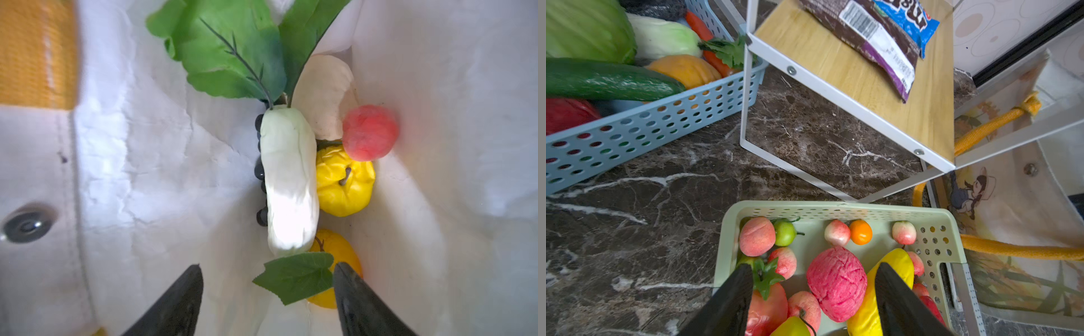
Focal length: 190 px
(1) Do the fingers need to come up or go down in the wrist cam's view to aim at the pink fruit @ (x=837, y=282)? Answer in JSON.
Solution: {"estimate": "down"}
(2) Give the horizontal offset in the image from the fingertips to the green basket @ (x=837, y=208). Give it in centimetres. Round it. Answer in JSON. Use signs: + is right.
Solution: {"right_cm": 3}
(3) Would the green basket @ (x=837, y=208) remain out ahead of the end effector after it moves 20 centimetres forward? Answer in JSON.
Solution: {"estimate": false}
